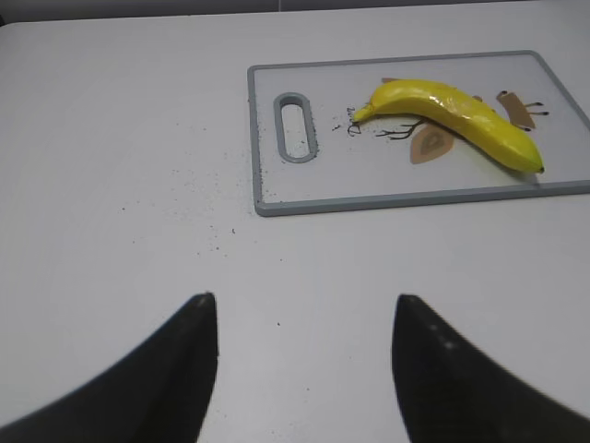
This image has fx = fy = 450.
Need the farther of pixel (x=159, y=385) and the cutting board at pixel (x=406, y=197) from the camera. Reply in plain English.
The cutting board at pixel (x=406, y=197) sits farther back.

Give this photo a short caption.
Banana on a cutting board

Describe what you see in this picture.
A yellow banana lies on a gray-edged cutting board on a white table, with two dark, blurry gripper fingers at the bottom of the view.

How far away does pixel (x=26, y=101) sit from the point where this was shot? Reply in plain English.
It's roughly 53.2 cm from the lens.

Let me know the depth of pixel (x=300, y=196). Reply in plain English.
I'd say 42.5 cm.

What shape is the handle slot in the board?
A long rounded oval

